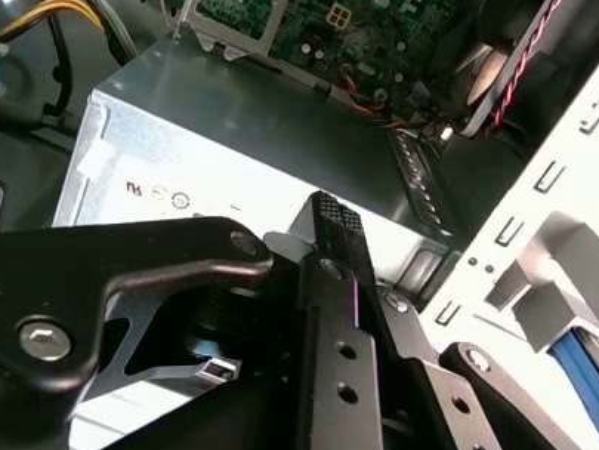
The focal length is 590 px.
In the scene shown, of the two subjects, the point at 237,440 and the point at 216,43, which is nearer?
the point at 237,440

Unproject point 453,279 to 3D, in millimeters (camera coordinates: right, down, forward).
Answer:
(55, 19, 209)

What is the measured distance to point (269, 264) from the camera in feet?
0.367

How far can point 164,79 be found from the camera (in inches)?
9.35

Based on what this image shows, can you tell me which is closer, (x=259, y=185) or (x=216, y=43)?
(x=259, y=185)

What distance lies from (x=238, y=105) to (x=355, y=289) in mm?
152

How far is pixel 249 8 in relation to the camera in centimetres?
31.1

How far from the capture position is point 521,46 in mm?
186

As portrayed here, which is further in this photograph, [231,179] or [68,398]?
[231,179]

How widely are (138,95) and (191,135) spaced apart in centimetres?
2.6

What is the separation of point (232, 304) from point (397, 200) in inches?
5.50

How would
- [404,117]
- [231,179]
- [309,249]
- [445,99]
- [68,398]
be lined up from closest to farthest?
[68,398]
[309,249]
[231,179]
[445,99]
[404,117]

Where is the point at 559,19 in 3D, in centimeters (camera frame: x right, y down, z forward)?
(7.9, -6.2, 18.2)

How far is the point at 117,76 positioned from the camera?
0.216 metres

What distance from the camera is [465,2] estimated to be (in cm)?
26.8

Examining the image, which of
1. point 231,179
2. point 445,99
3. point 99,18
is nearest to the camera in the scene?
point 231,179

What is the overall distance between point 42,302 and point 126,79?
0.523 ft

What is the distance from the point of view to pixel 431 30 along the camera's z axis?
1.050ft

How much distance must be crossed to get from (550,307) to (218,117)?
0.906ft

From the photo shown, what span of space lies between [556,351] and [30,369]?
37.5cm

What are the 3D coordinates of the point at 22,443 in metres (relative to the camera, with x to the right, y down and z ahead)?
(-0.033, 0.026, 0.068)

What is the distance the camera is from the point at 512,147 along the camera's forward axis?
207 millimetres

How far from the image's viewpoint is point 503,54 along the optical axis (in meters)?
0.225
